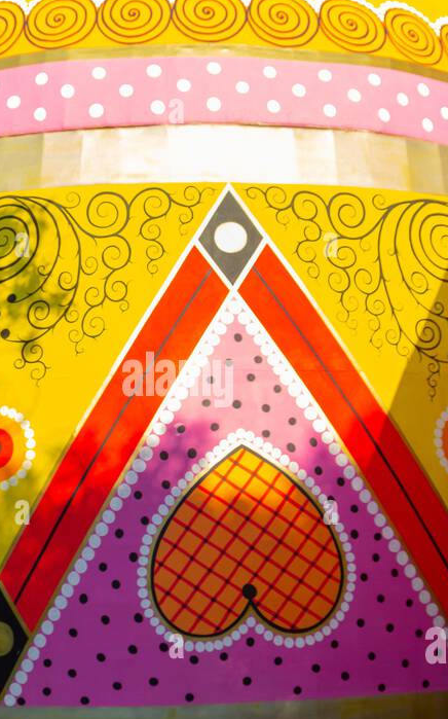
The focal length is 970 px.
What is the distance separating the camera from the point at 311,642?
19.1 feet

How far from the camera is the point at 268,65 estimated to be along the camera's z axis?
21.9ft

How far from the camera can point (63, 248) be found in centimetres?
626

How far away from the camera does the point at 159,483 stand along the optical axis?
19.3ft

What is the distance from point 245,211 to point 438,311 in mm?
1451

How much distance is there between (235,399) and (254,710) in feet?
6.20

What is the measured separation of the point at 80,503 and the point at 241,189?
89.4 inches

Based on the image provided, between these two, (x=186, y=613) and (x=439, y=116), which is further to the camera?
(x=439, y=116)

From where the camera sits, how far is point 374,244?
6488 millimetres

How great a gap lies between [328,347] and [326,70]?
1.96 meters

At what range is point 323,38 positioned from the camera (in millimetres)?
6886

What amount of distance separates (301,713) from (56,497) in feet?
6.53

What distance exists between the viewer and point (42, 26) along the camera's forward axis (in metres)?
6.81

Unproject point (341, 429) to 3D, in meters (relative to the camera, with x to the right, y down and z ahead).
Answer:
(0.74, 0.45, 6.14)

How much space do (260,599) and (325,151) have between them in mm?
2964

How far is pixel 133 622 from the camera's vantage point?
571 cm

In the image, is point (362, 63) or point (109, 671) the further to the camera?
point (362, 63)

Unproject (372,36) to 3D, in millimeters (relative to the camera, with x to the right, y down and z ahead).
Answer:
(1037, -2257, 7033)

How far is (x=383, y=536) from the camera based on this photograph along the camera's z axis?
605 cm

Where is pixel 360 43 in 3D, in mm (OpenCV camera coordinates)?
(943, -2189, 6968)
